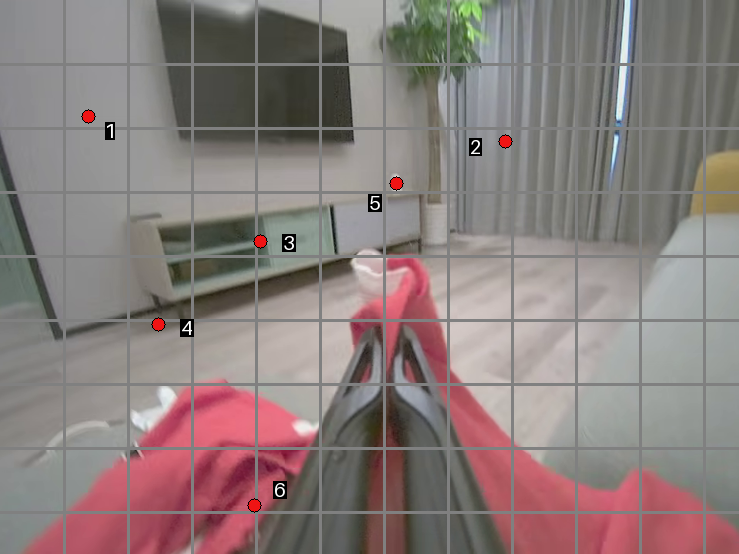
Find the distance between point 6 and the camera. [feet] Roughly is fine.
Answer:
1 ft
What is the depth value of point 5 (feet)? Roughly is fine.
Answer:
10 ft
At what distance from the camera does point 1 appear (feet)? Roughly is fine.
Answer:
6 ft
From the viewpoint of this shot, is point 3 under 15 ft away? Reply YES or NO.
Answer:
YES
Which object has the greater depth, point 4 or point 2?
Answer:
Point 2
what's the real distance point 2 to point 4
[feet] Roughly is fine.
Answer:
10 ft
